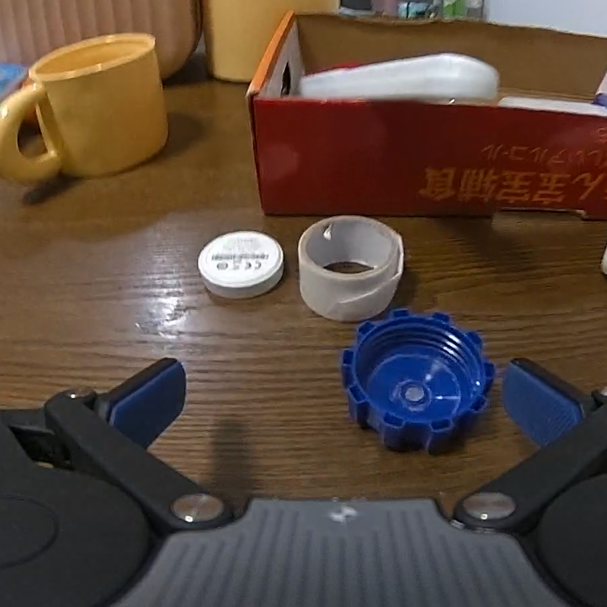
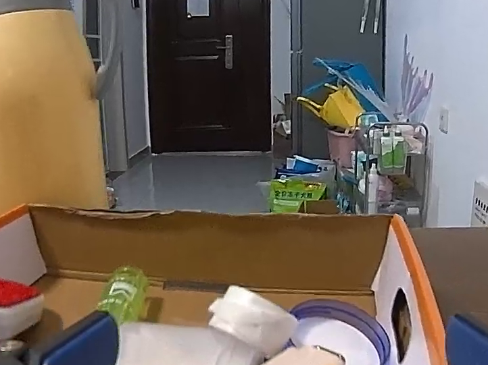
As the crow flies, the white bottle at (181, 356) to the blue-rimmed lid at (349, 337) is 11.9 cm.
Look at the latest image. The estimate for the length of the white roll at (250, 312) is 4.5 cm.
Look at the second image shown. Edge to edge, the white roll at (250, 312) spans 2.6 cm.
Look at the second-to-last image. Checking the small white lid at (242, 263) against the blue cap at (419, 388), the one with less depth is the blue cap.
